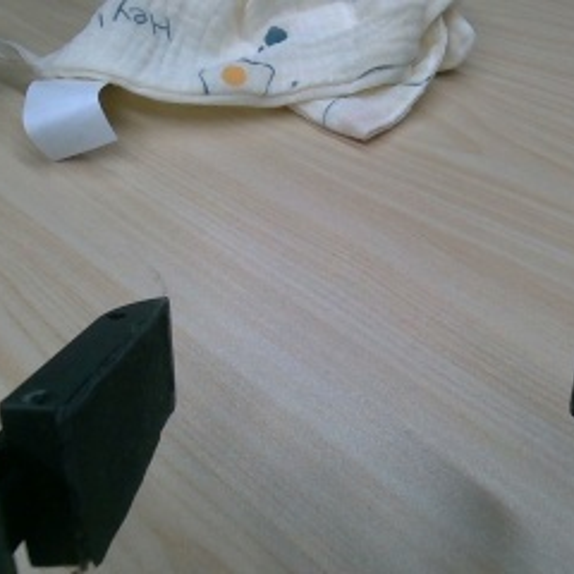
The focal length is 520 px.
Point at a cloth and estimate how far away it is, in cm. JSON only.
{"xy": [295, 49], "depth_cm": 21.7}
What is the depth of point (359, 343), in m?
0.145
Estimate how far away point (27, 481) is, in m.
0.062
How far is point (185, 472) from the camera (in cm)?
12.1
